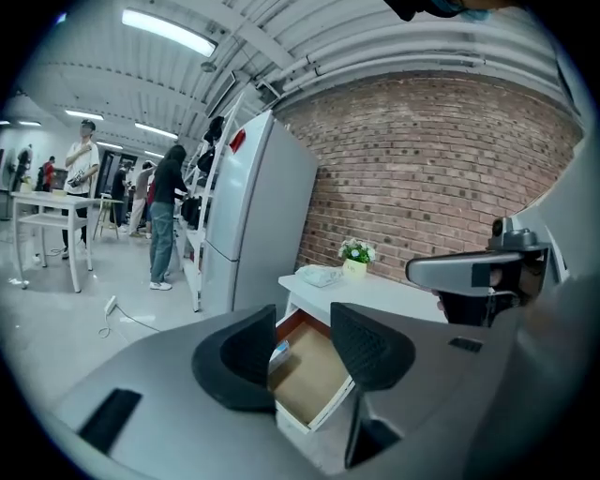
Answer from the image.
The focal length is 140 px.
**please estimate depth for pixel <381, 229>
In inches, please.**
31.4 in

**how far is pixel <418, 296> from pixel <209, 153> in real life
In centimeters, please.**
159.6 cm

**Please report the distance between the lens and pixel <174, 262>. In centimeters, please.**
163.0 cm

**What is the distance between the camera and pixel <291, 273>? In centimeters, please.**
109.1 cm

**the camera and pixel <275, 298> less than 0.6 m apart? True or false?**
false

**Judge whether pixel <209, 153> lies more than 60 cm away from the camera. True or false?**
true

